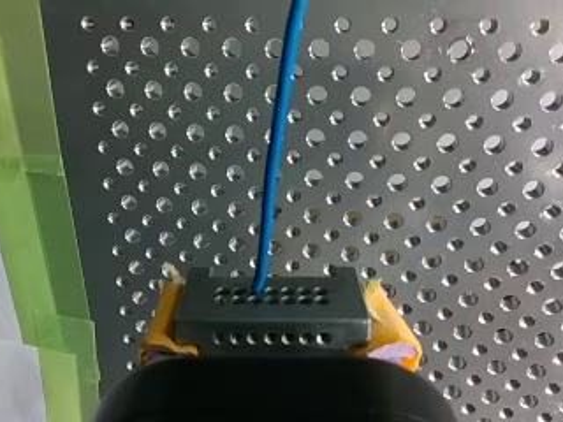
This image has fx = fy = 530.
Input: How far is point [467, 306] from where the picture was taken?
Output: About 27.5 centimeters
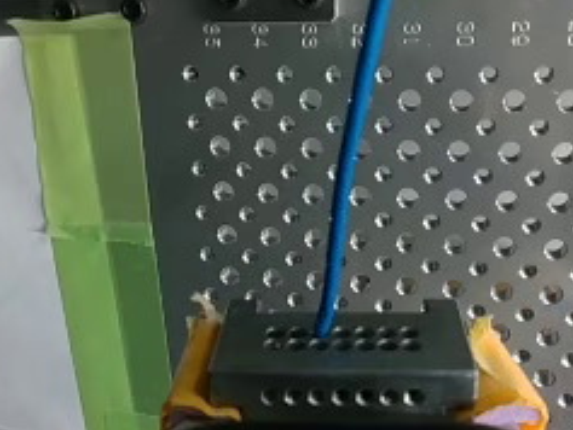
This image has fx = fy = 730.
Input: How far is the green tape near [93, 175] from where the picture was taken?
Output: About 33.1 centimeters
